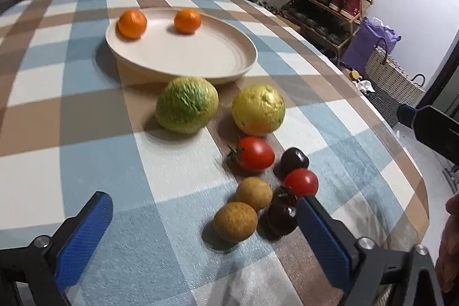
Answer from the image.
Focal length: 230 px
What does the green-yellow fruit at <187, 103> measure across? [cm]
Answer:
Around 5.5 cm, I'd say.
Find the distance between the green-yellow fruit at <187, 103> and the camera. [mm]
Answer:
It's roughly 191 mm from the lens.
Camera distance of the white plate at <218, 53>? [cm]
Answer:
Depth: 34.4 cm.
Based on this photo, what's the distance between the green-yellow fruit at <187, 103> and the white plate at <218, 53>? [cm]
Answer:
Approximately 18.5 cm.
